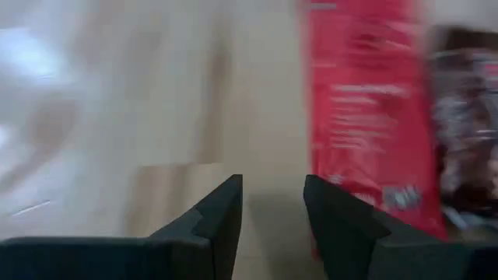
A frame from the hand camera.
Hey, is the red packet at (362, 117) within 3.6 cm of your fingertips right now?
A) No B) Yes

A

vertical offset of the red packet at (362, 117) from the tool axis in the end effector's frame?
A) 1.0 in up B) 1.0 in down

A

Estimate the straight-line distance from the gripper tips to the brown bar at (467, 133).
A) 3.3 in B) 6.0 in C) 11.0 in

A

